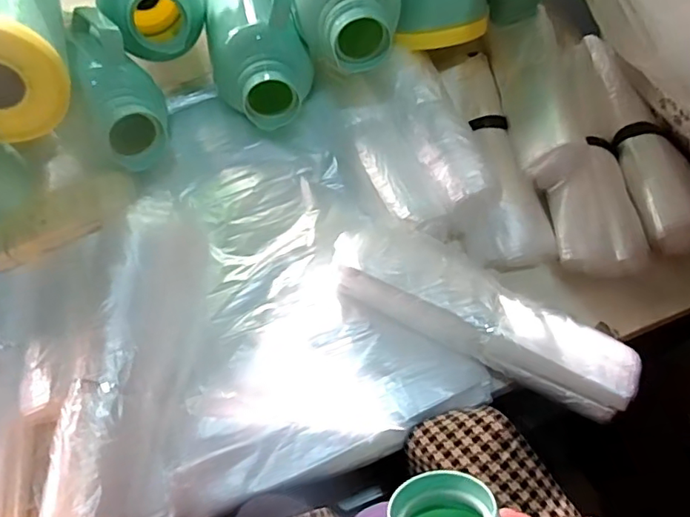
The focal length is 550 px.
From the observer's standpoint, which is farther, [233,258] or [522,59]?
[522,59]

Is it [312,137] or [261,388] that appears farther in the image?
[312,137]

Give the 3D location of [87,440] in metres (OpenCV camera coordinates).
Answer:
(-0.233, 0.166, 0.509)

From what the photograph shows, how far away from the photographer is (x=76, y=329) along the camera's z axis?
557 mm

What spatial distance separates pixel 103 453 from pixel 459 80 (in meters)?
0.604

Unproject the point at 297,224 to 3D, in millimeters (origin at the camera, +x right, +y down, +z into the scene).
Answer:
(-53, -39, 643)

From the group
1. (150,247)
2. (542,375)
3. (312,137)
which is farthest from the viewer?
(312,137)

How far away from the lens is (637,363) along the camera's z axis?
1.716ft

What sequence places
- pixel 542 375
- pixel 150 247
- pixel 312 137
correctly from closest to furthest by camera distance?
pixel 542 375 < pixel 150 247 < pixel 312 137

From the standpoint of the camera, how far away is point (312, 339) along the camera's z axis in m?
0.573

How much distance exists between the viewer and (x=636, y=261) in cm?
58.3

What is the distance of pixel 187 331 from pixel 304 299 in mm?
127

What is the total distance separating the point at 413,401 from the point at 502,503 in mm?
127

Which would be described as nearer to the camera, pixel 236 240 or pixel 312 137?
pixel 236 240

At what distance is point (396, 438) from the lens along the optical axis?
540mm

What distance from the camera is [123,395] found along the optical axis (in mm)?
530

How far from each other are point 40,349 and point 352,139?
16.40 inches

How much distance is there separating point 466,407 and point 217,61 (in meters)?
0.503

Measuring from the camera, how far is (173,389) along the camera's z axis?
55.3 cm

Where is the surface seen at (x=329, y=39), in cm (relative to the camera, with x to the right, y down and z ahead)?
(-1.6, -24.8, 63.1)

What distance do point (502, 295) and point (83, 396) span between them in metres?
0.418

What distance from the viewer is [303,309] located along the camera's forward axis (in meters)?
0.586

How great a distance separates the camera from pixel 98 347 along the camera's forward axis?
1.763 feet
